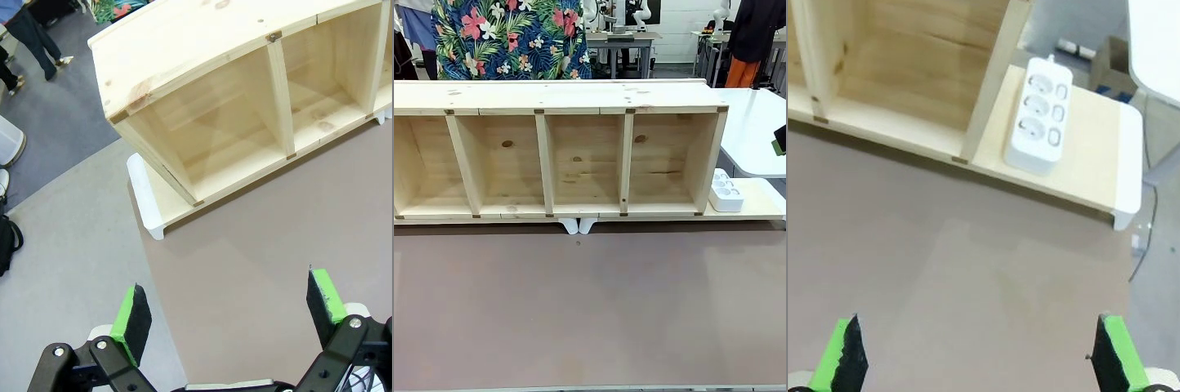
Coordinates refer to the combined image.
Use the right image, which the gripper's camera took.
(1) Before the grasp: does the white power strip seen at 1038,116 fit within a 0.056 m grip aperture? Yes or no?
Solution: no
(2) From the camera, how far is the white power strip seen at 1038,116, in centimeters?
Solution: roughly 55.4 cm
